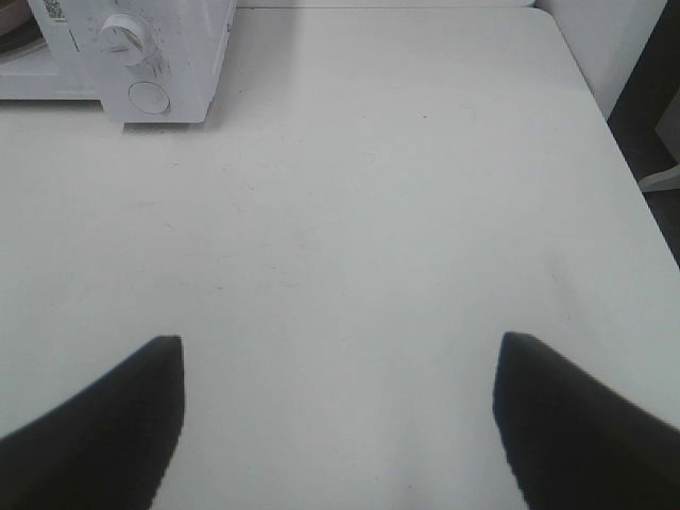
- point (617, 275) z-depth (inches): 16.7
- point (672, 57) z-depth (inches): 70.5
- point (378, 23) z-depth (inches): 26.1
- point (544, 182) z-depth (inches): 19.3
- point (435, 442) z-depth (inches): 13.4
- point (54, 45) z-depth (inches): 17.8
